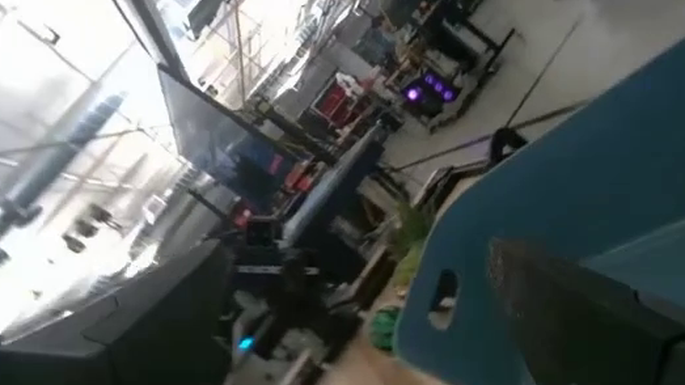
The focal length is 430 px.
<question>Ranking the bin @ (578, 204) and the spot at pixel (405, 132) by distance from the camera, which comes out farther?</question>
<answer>The spot at pixel (405, 132).</answer>
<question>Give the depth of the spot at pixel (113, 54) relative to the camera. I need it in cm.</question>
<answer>368.7 centimeters.</answer>
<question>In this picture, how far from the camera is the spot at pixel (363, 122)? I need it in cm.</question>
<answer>550.7 centimeters.</answer>
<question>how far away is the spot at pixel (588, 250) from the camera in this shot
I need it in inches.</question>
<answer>14.8 inches.</answer>
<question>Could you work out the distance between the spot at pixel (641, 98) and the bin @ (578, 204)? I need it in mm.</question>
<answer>98 millimeters.</answer>
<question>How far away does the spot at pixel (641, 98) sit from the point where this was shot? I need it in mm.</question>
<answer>298 millimeters.</answer>
